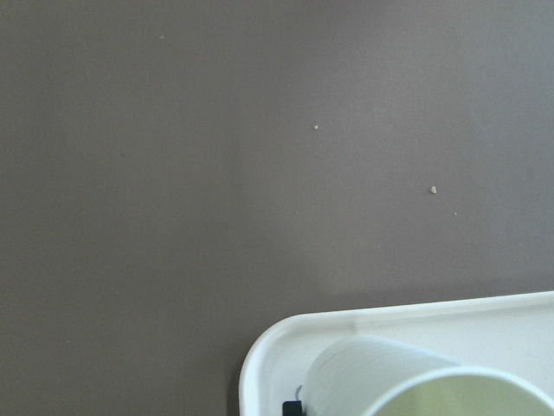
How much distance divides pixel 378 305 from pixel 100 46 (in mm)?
219

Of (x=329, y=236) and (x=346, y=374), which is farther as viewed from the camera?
(x=329, y=236)

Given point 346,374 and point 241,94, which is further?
point 241,94

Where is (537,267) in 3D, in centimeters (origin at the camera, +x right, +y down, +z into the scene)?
(15.8, 3.5, 24.4)

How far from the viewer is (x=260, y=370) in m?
0.21

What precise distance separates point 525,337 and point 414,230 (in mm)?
89

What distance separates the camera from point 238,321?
0.22 m

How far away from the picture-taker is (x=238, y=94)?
24.1cm

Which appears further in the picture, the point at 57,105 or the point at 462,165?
the point at 462,165

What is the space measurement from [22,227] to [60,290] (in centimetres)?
3.9

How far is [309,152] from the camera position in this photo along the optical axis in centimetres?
24.0

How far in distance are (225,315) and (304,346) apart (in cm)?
4.5

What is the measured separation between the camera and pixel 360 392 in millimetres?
180

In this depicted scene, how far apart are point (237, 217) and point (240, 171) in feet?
0.09

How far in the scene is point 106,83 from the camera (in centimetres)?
23.1

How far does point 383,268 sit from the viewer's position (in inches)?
9.11

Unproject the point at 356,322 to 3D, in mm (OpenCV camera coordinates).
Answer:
(43, 62, 222)

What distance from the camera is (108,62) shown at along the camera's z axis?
0.23m

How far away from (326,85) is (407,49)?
61 millimetres

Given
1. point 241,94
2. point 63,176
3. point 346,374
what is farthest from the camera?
point 241,94

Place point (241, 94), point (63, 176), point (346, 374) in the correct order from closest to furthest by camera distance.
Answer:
point (346, 374), point (63, 176), point (241, 94)

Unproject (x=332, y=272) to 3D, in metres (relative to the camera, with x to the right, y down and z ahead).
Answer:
(0.031, 0.035, 0.227)

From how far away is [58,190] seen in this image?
21.7cm
